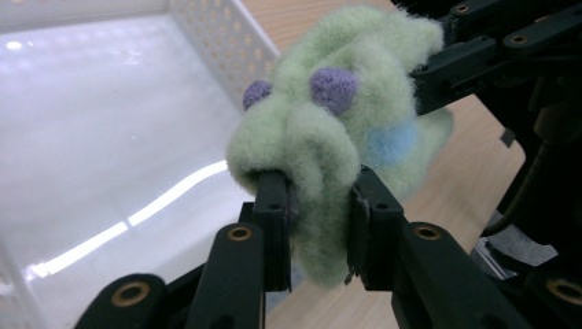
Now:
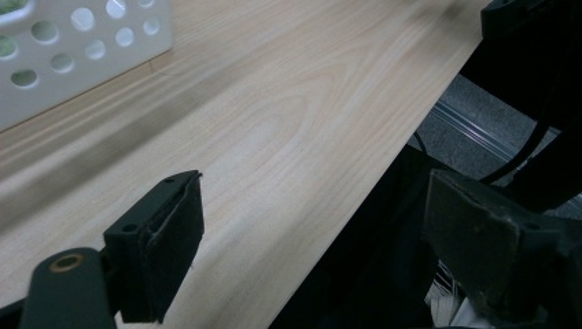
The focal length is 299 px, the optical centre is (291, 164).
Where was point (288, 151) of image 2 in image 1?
[373, 311]
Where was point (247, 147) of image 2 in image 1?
[352, 306]
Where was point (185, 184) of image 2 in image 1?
on the gripper
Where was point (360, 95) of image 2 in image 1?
hidden
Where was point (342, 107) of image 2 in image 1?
hidden
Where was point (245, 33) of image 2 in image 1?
hidden
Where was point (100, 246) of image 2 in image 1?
out of view
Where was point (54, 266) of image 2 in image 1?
on the gripper
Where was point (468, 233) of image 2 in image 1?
on the gripper
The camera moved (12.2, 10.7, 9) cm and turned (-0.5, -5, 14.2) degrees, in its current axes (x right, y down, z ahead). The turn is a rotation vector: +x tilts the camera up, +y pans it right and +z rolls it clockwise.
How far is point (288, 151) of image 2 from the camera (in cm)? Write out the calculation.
Match in image 1: (373, 311)
Lens distortion: small
With the camera's turn undone = (373, 311) rotated by (0.5, 5, -14.2) degrees = (436, 284)
Parallax in x = 436 − 288 = 148 px
Pixels from centre = 436 − 291 = 145 px
Depth = (focal length × move right − pixels from centre × move ahead) ÷ parallax = (299 × 12.2 − 145 × 9) ÷ 148 = (3647.8 − 1305) ÷ 148 = 2342.8 ÷ 148 = 15.8 cm
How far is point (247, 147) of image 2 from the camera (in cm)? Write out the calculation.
Match in image 1: (352, 306)
Lens distortion: small
With the camera's turn undone = (352, 306) rotated by (0.5, 5, -14.2) degrees = (413, 284)
Parallax in x = 413 − 247 = 166 px
Pixels from centre = 413 − 291 = 122 px
Depth = (focal length × move right − pixels from centre × move ahead) ÷ parallax = (299 × 12.2 − 122 × 9) ÷ 166 = (3647.8 − 1098) ÷ 166 = 2549.8 ÷ 166 = 15.4 cm
